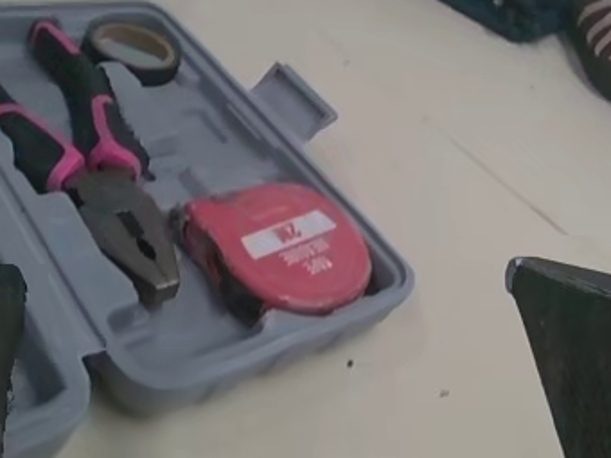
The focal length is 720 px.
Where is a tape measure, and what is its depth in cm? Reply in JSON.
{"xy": [275, 243], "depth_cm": 24.4}
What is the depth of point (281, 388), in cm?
22.8
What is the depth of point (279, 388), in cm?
22.8
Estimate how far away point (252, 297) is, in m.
0.230
